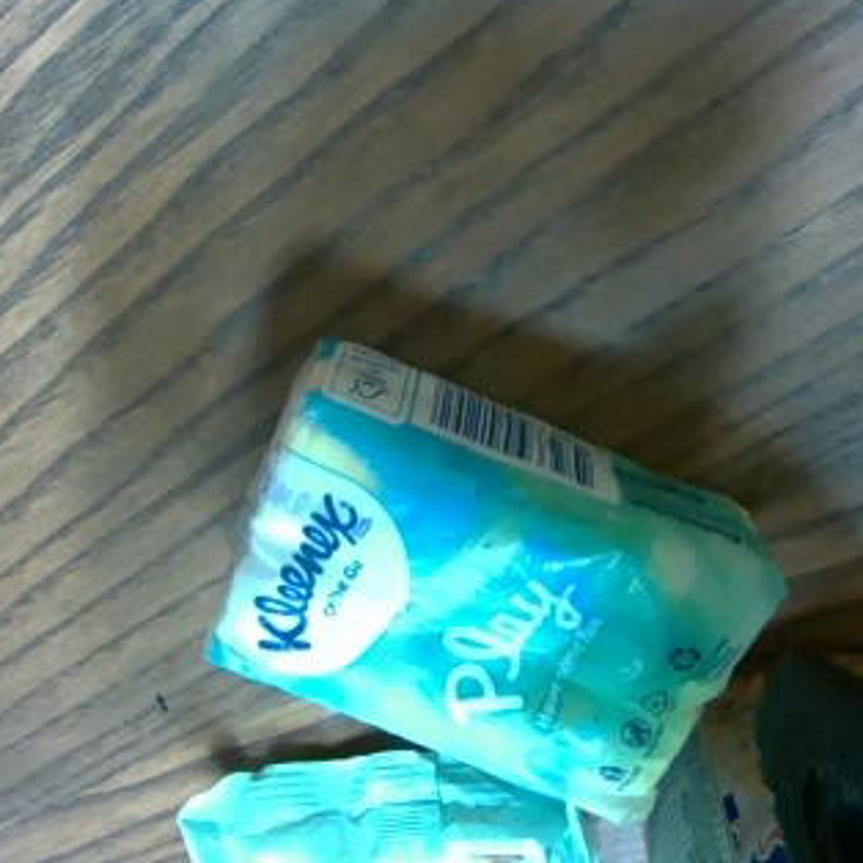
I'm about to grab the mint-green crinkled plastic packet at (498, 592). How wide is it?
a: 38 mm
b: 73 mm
b
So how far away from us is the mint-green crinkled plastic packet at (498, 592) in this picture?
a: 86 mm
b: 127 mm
b
